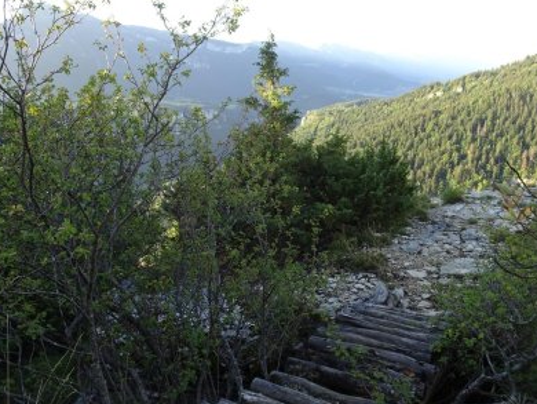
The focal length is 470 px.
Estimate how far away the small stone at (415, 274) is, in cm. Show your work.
Edge pixels: (405, 272), (427, 274)
True size ≈ 40.6 cm
Size in the image = √((427 − 405)² + (274 − 272)²) = 22 px
Distance = focal length × true size / size in the image = 470 × 40.6 / 22 = 867.4 cm
